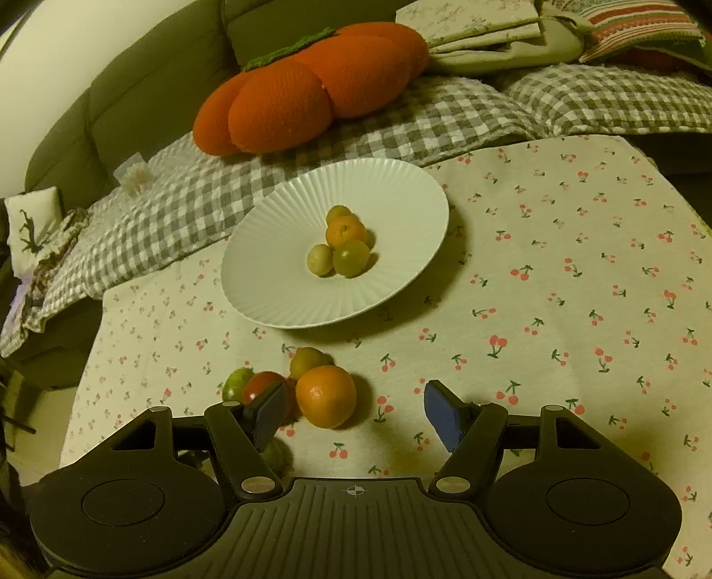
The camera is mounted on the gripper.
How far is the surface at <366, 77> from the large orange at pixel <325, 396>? It's about 333 millimetres.
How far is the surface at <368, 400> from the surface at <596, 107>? It's about 437 millimetres.
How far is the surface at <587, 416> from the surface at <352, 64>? It's about 397 millimetres.
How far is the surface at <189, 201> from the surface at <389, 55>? It's about 327 millimetres.
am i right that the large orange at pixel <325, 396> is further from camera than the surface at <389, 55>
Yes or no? No.
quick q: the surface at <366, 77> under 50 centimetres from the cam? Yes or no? Yes.
